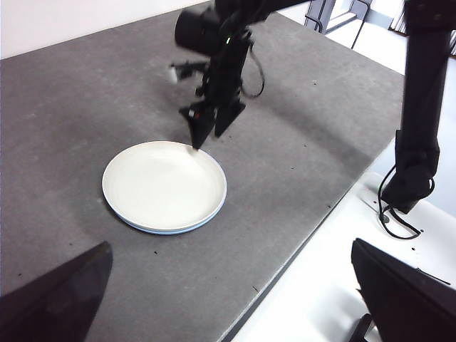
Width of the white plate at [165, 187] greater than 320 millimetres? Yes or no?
no

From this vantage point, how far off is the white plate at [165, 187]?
Around 57.5 centimetres.

